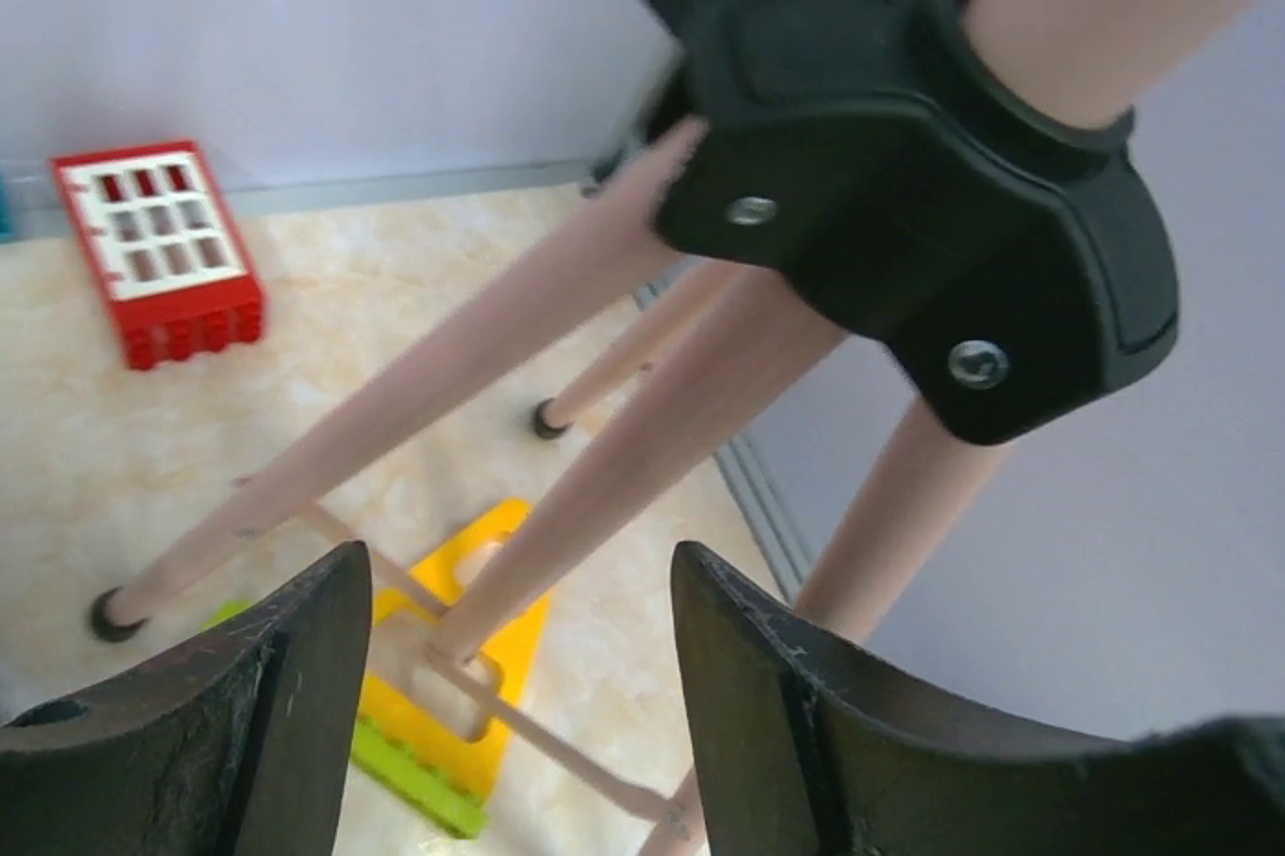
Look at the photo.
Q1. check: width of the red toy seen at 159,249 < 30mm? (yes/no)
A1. no

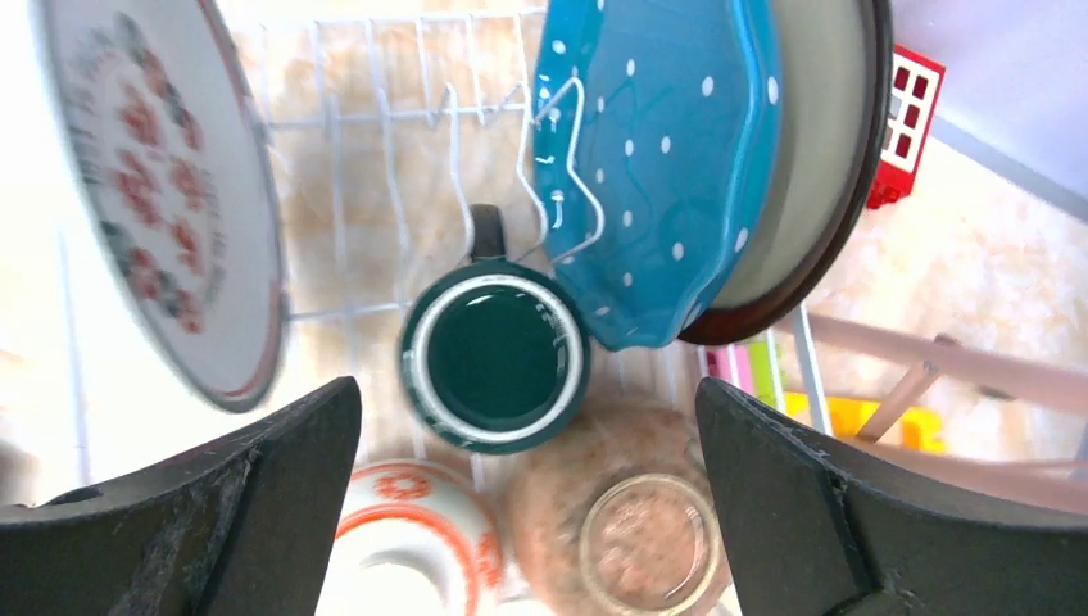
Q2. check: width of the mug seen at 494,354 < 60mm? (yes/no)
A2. no

